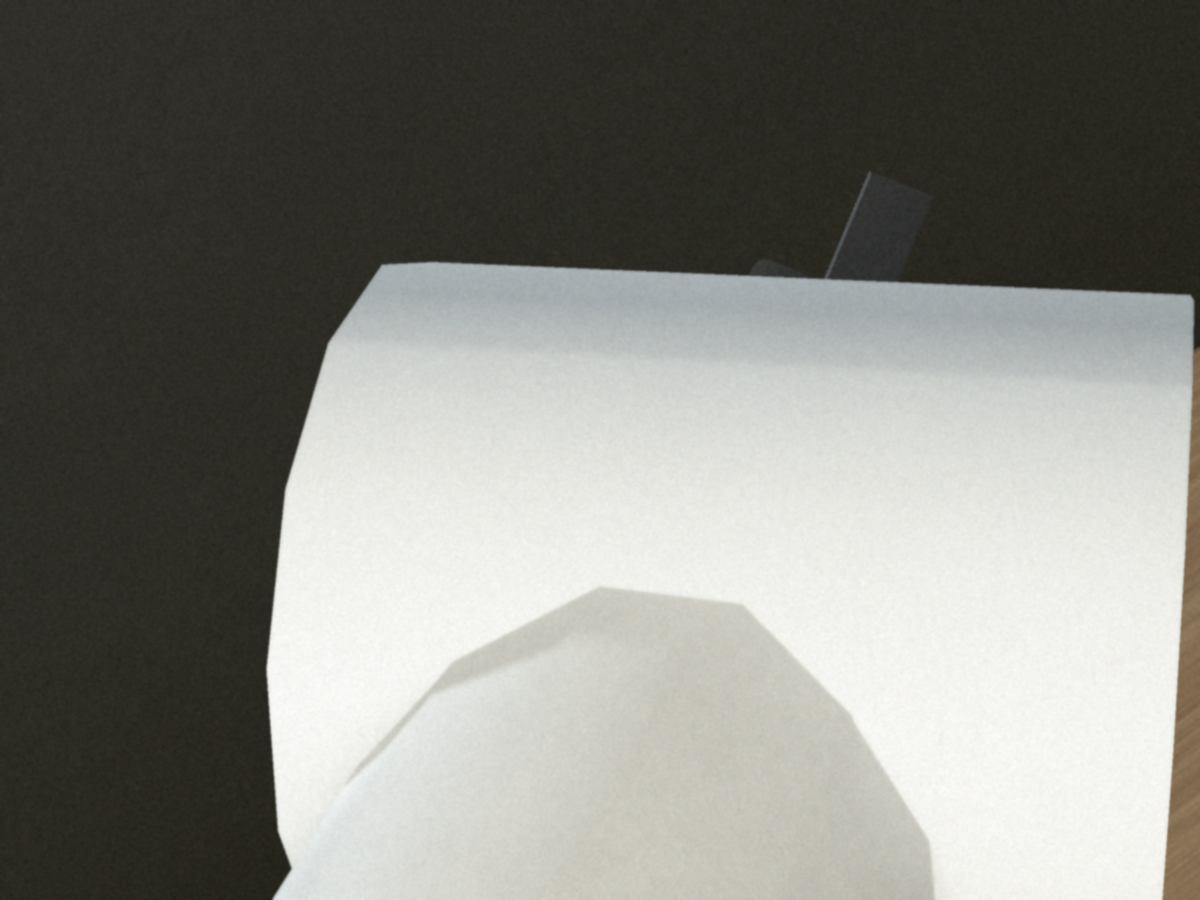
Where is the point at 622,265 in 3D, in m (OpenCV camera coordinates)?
(0.010, -0.084, 1.014)

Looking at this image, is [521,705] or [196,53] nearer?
[521,705]

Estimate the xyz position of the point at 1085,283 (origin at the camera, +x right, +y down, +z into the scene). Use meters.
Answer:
(0.278, -0.095, 1.272)

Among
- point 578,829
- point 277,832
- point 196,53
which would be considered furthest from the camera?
point 277,832

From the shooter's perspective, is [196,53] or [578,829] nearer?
[578,829]

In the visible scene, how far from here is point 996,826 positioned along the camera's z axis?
18.9cm

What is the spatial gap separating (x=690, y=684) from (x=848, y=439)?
27mm

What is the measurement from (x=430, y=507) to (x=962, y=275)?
1.02 m

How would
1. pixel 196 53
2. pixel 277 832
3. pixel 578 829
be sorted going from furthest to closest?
1. pixel 277 832
2. pixel 196 53
3. pixel 578 829

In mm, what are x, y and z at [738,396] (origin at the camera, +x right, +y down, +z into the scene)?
(12, -5, 200)

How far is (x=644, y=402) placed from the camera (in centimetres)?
20.2

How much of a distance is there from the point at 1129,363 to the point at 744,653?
4.4 cm

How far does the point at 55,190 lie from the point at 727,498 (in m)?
0.64

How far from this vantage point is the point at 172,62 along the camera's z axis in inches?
30.98

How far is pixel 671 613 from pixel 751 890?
0.089ft

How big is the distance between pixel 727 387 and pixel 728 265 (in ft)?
2.84

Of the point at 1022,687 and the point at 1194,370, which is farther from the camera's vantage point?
the point at 1194,370

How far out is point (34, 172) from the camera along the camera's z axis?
0.79m

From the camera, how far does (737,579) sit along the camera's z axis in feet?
0.63

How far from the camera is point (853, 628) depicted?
0.623 feet

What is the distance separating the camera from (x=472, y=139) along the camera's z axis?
901mm

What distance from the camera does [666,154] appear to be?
97.8 cm

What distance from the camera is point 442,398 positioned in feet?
0.67
